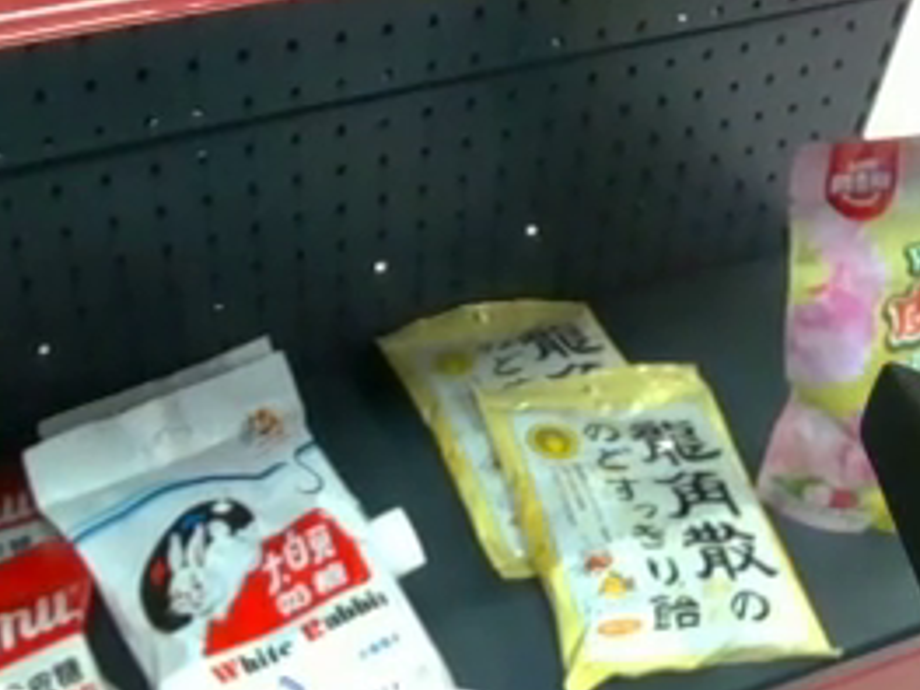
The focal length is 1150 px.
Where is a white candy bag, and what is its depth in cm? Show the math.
Location: (211, 516)
Opposite edges: (137, 655), (368, 539)
Span in pixels = √((368 - 137)² + (655 - 539)²) = 258 px
Physical span ≈ 11.8 cm
Depth = focal length × physical span / span in pixels = 1150 × 11.8 / 258 = 52.6 cm
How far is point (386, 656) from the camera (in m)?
0.516
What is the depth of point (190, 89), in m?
0.548
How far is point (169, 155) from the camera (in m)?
0.565
